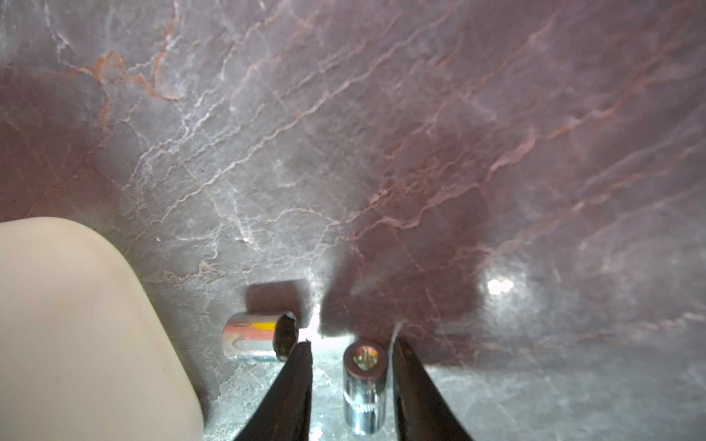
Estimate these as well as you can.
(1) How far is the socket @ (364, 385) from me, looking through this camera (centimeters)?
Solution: roughly 8.6 cm
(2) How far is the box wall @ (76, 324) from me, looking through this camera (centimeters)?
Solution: roughly 9.2 cm
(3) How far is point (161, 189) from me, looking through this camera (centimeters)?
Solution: roughly 10.5 cm
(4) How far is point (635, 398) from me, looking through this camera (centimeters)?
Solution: roughly 7.8 cm
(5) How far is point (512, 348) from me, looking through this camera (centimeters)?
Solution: roughly 8.4 cm
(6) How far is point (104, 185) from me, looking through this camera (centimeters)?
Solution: roughly 11.3 cm
